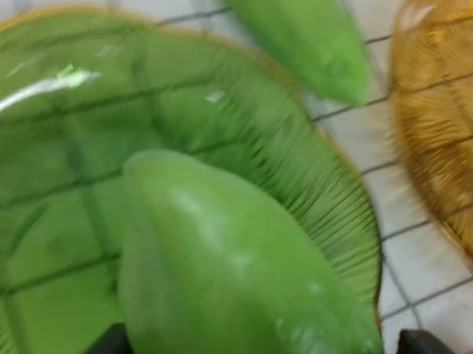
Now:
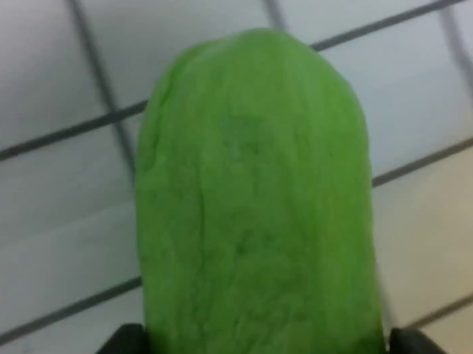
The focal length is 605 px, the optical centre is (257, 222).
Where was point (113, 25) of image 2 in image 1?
out of view
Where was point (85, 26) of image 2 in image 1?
out of view
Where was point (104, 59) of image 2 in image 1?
out of view
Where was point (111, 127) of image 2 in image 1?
out of view
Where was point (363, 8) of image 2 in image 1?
out of view
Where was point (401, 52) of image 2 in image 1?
out of view
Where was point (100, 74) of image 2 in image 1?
out of view
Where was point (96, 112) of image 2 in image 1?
out of view
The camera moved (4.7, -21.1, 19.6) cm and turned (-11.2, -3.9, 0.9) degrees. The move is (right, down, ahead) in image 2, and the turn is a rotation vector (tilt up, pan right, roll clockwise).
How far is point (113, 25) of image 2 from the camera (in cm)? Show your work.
Match in image 1: out of view, so can't triangulate
Depth: about 14.6 cm
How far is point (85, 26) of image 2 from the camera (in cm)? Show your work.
Match in image 1: out of view, so can't triangulate
Depth: about 14.4 cm
